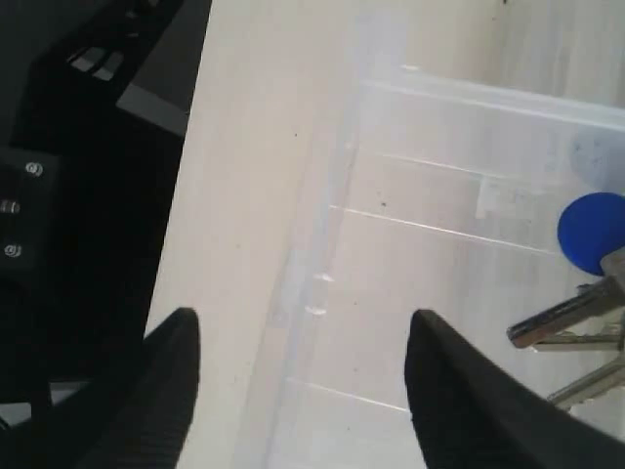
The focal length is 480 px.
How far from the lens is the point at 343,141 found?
33.6 cm

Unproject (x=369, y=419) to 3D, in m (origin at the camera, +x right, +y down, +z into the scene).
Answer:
(0.037, 0.128, 0.304)

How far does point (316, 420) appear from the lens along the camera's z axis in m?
0.303

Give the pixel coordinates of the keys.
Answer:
(557, 320)

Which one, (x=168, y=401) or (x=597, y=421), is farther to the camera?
(x=597, y=421)

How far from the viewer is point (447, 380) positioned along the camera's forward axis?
9.3cm

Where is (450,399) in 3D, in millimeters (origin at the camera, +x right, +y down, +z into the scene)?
(26, 35, 92)

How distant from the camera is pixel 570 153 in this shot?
343 millimetres

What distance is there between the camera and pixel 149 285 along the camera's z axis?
12.20 inches

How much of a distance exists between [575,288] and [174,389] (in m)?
0.303

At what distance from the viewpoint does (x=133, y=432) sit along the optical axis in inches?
3.04

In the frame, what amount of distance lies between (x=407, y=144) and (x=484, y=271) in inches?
3.98

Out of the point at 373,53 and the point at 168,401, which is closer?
the point at 168,401

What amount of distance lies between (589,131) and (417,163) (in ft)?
0.418

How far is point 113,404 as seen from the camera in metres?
0.074

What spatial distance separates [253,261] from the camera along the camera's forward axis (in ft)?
1.044

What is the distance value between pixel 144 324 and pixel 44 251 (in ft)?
0.254
